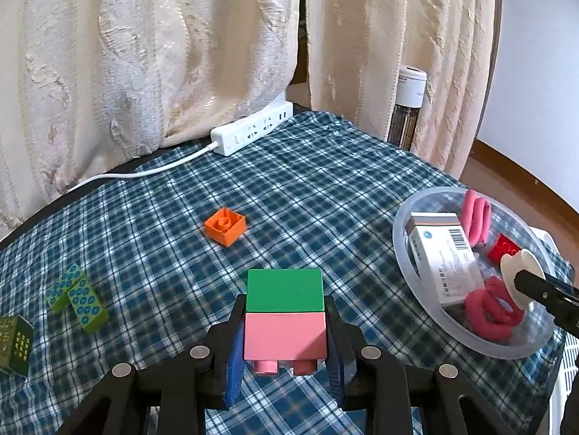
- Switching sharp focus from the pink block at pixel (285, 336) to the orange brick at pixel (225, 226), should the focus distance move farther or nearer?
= farther
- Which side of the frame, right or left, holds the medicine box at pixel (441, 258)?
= right
